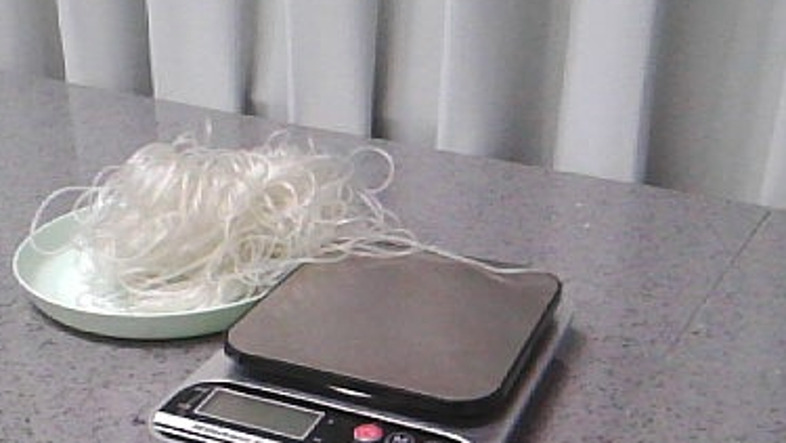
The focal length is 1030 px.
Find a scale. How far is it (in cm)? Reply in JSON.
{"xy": [374, 370], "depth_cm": 46.1}
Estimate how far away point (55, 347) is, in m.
0.556
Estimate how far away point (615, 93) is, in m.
0.758
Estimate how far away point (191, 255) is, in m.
0.569
